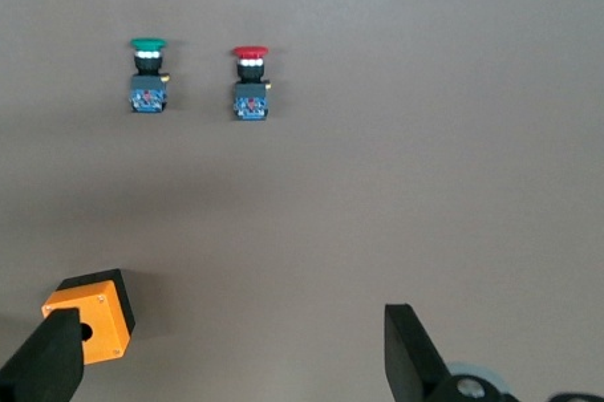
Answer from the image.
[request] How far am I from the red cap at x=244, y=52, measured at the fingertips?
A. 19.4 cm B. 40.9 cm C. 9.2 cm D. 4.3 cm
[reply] B
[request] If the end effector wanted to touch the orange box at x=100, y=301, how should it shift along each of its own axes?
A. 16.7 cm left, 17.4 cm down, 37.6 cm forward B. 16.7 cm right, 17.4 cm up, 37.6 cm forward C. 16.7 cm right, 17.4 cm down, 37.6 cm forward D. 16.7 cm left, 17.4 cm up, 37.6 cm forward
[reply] A
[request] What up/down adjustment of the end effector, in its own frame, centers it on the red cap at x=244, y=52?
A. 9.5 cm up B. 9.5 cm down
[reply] A
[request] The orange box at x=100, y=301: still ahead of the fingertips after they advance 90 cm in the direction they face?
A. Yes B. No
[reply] B
